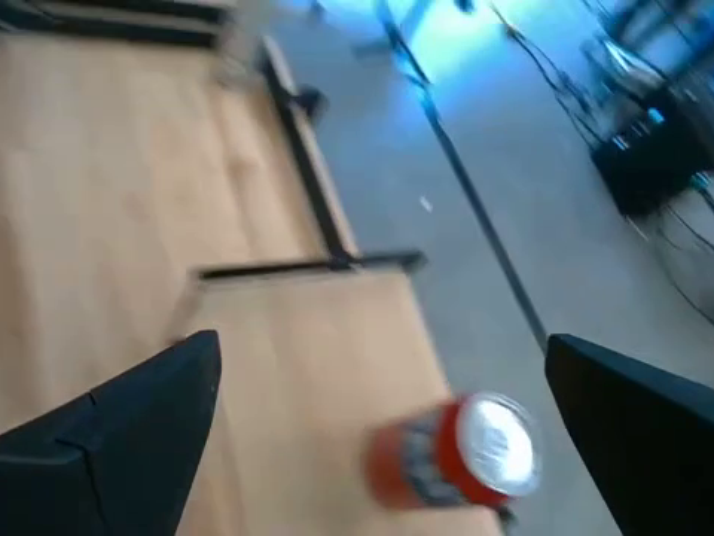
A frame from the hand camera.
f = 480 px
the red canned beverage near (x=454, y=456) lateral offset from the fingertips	right: 46 mm
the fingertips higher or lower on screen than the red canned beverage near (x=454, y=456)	higher
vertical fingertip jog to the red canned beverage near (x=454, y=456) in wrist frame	down: 132 mm
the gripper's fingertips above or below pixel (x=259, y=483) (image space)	above
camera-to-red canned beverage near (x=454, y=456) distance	262 mm
